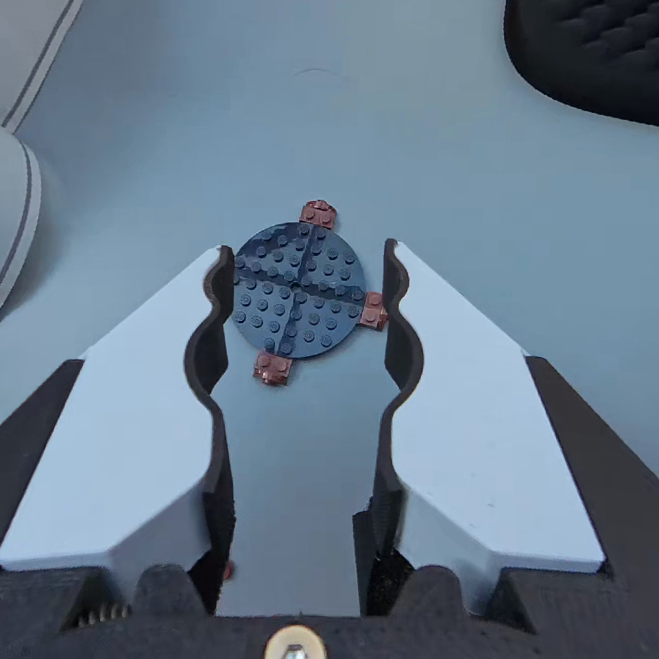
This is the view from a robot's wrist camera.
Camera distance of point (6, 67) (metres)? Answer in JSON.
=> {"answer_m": 0.242}
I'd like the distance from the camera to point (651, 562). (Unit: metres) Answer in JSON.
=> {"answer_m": 0.066}
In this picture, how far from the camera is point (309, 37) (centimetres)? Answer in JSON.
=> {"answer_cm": 27.0}
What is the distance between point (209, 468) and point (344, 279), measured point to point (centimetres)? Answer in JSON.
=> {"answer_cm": 17.4}
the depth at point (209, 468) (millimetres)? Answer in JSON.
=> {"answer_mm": 74}
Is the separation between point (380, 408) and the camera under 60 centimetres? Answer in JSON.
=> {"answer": true}
